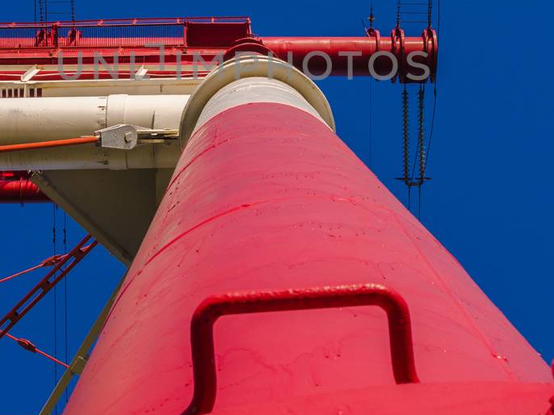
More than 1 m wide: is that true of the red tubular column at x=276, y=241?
no
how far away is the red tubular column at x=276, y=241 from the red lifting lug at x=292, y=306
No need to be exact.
0.7 m or so.
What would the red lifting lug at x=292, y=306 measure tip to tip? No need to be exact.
Maybe 0.4 m.
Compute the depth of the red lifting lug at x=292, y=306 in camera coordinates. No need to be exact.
About 2.2 m.
